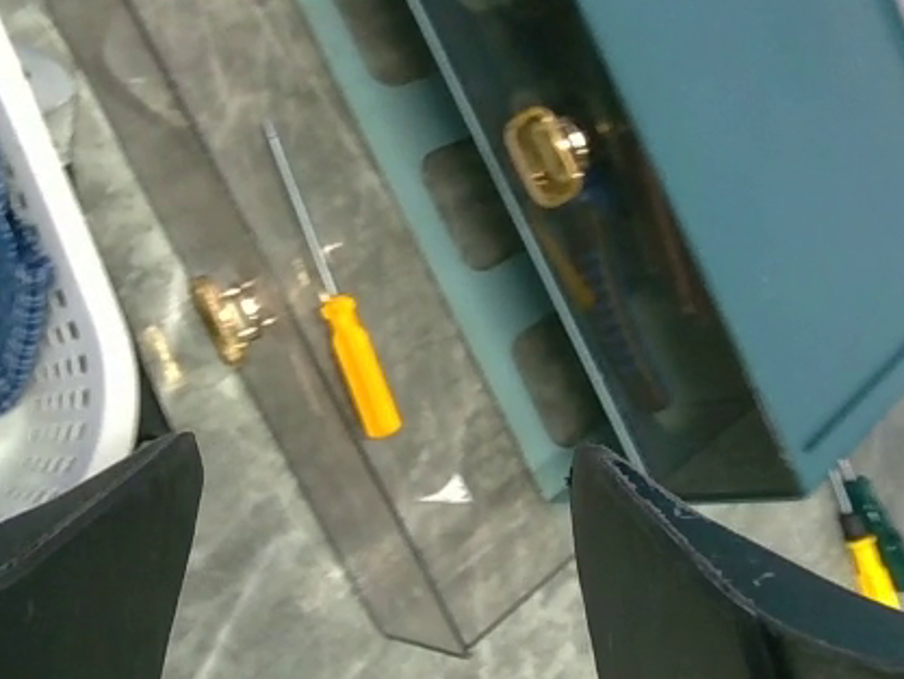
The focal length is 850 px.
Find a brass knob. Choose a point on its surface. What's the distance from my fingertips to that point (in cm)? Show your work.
Where the fingertips would meet: at (383, 460), depth ~ 14.9 cm
Brass knob: at (235, 315), depth ~ 34.1 cm
Forward = object depth - fingertip depth = 34.1 - 14.9 = 19.2 cm
Right of the fingertips ~ -6.7 cm
Down from the fingertips ~ -3.5 cm
Straight-line distance = sqrt(forward**2 + right**2 + down**2) = sqrt(19.2**2 + (-6.7)**2 + (-3.5)**2) = 20.6 cm
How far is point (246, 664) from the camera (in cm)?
36.5
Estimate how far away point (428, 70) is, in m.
0.463
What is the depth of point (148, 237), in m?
0.374
